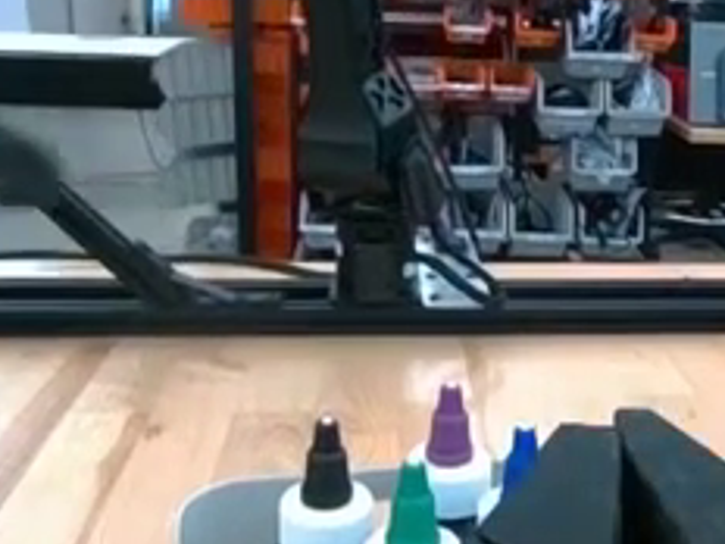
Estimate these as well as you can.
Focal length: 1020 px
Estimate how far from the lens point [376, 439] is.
56.3 centimeters
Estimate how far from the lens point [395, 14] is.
225.2 centimeters
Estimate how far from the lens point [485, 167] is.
226.3 centimeters
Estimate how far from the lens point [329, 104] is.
66.0 centimeters
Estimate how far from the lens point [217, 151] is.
277.5 centimeters
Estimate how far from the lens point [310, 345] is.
70.3 centimeters
